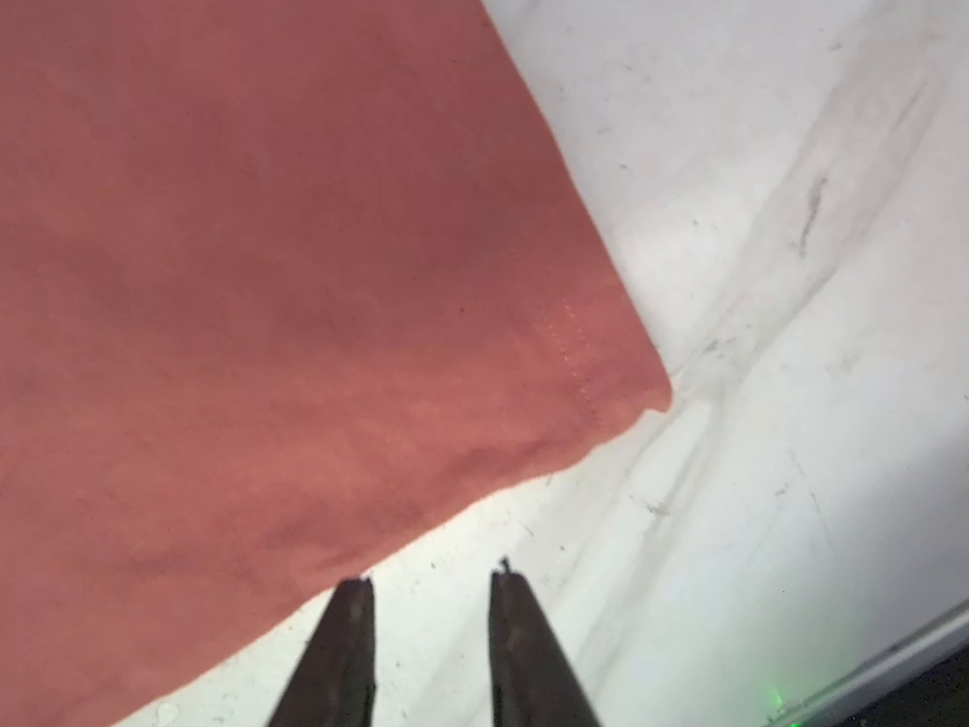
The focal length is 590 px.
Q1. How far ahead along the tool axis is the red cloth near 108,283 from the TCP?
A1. 7.0 centimetres

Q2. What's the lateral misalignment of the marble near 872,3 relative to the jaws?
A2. right by 11.7 centimetres

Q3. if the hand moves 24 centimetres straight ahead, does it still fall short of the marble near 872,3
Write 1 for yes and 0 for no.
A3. 0

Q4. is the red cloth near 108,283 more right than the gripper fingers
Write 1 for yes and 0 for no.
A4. 0

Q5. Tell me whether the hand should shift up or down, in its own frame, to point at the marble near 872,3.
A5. up

